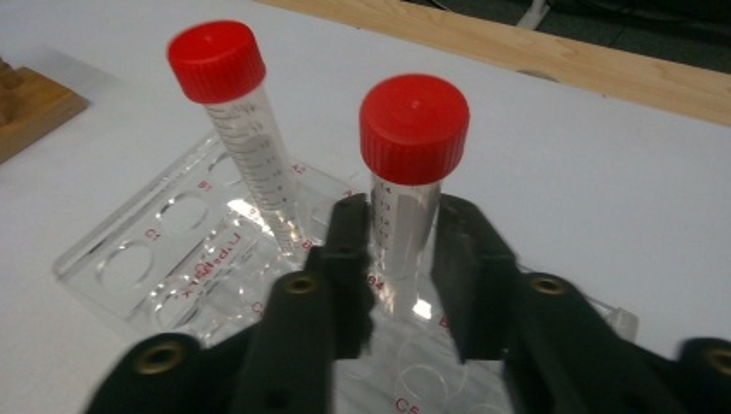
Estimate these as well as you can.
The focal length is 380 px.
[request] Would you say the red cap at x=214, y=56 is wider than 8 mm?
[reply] yes
